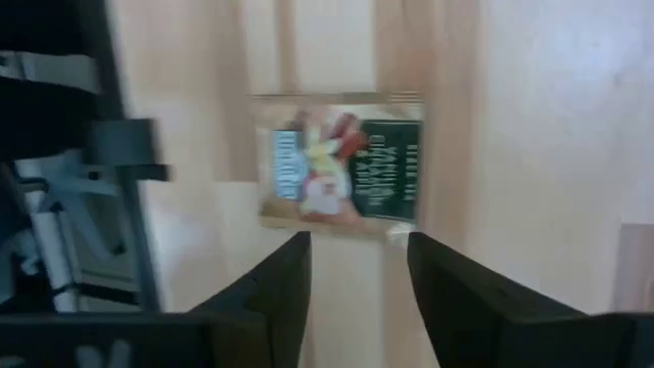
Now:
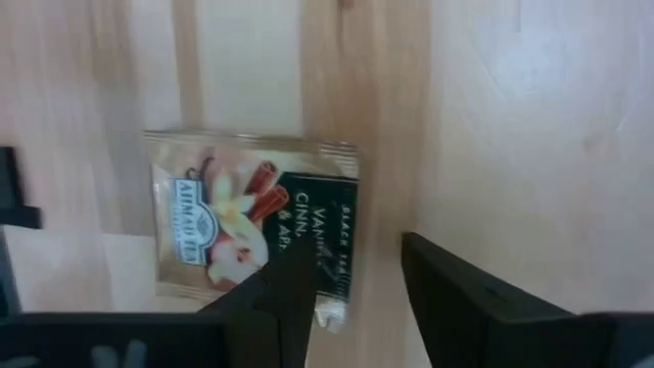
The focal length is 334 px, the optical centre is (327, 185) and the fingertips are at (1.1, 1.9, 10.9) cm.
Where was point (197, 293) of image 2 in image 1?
[291, 224]
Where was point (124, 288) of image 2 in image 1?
[232, 225]
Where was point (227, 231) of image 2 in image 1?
[316, 170]
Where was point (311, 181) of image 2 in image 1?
[384, 125]
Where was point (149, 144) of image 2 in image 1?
[255, 105]
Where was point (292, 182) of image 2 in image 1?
[370, 127]
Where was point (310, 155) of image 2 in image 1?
[382, 105]
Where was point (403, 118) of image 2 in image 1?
[457, 69]
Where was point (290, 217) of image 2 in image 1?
[367, 155]
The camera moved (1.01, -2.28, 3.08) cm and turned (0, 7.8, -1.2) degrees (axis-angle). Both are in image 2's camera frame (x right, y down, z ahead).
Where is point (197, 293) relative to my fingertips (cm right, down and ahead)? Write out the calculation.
Same point in image 1: (291, 224)
Lens distortion: small
With the camera's turn undone = (291, 224) rotated by (0, -7.8, 1.2) degrees = (243, 224)
Disparity in y = 224 − 293 = -69 px
Pixels from centre = 224 − 185 = 39 px
Depth = (focal length × move down − pixels from centre × move ahead) ÷ disparity = (334 × (-2.28) − 39 × 3.08) ÷ (-69) = (-761.52 − 120.12) ÷ (-69) = -881.64 ÷ (-69) = 12.8 cm
Right of the camera = (x − centre x) × depth ÷ focal length = (197 − 327) × 12.8 ÷ 334 = -5.0 cm
Down from the camera = (y − centre y) × depth ÷ focal length = (293 − 185) × 12.8 ÷ 334 = 4.1 cm
Offset = (right, down, depth) − fingertips = (-5.0, 4.1, 12.8) − (1.1, 1.9, 10.9) = (-6.1, 2.2, 1.9) cm
Would the fingertips close on that exact spot? no
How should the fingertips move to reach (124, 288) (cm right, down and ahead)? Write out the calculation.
Same point in image 1: (232, 225)
Lens distortion: small
With the camera's turn undone = (232, 225) rotated by (0, -7.8, 1.2) degrees = (180, 224)
Disparity in y = 224 − 288 = -64 px
Pixels from centre = 224 − 185 = 39 px
Depth = (focal length × move down − pixels from centre × move ahead) ÷ disparity = (334 × (-2.28) − 39 × 3.08) ÷ (-64) = (-761.52 − 120.12) ÷ (-64) = -881.64 ÷ (-64) = 13.8 cm
Right of the camera = (x − centre x) × depth ÷ focal length = (124 − 327) × 13.8 ÷ 334 = -8.4 cm
Down from the camera = (y − centre y) × depth ÷ focal length = (288 − 185) × 13.8 ÷ 334 = 4.3 cm
Offset = (right, down, depth) − fingertips = (-8.4, 4.3, 13.8) − (1.1, 1.9, 10.9) = (-9.5, 2.4, 2.9) cm
Would the fingertips close on that exact spot? no
